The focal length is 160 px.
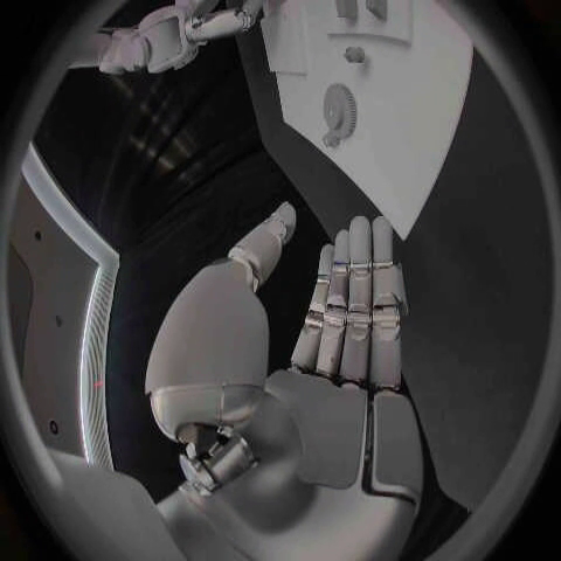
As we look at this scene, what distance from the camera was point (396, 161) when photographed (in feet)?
0.438

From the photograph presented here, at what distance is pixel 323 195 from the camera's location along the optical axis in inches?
15.35

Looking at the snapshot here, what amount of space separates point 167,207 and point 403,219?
246.7 centimetres

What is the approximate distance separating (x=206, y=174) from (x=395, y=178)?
247.5 cm

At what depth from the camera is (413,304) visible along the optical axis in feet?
0.656

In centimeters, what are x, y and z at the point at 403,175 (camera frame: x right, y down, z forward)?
(13.4, -9.4, 13.3)

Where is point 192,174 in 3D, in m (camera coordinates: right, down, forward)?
(-1.293, -1.220, 1.881)

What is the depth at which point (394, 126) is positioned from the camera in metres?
0.112

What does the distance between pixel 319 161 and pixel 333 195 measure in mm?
71

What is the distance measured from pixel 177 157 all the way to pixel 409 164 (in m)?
2.454

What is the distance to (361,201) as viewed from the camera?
24.3cm

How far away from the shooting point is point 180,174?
179.3 centimetres

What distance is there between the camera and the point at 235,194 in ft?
5.325

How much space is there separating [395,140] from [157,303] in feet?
5.064

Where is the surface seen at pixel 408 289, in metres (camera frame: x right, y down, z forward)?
(0.190, 0.009, 0.200)

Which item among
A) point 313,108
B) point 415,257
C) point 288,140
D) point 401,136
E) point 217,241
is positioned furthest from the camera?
point 217,241

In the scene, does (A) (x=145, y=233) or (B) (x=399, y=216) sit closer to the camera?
(B) (x=399, y=216)

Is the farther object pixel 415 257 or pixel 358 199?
pixel 358 199

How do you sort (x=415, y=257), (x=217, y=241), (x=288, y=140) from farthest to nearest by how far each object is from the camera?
(x=217, y=241) > (x=288, y=140) > (x=415, y=257)

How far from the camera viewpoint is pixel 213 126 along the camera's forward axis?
153.5cm

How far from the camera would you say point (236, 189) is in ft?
5.476

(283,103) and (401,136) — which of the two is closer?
(401,136)

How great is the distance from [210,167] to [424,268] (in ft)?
8.239
